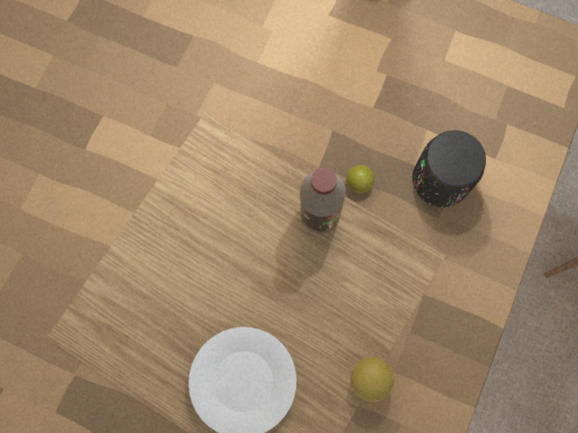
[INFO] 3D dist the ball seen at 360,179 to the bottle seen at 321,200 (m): 0.132
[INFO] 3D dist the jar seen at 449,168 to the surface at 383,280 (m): 0.183
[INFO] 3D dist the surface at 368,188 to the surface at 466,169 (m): 0.141
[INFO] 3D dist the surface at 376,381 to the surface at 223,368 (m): 0.206
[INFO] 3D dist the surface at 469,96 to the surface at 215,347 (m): 0.518
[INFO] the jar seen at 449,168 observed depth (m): 0.853
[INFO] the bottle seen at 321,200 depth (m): 0.803
